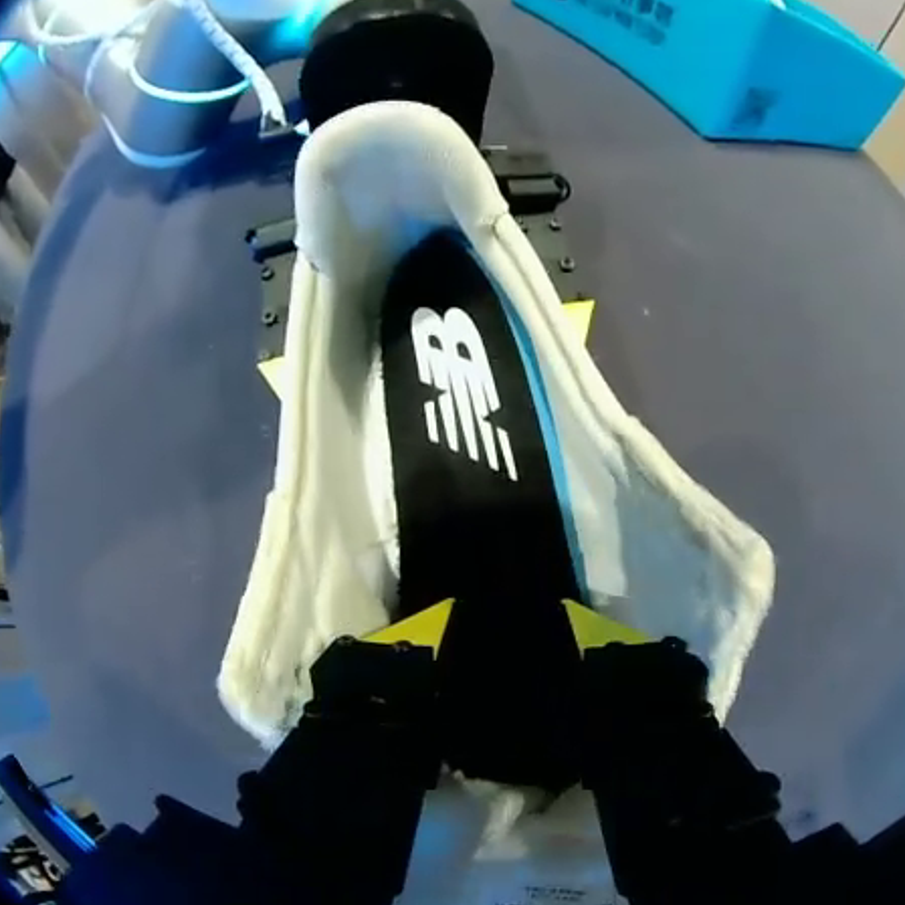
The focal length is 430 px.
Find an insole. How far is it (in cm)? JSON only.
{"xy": [479, 520], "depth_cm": 12.0}
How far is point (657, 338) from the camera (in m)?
0.193
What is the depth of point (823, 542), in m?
0.173
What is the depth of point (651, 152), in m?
0.231
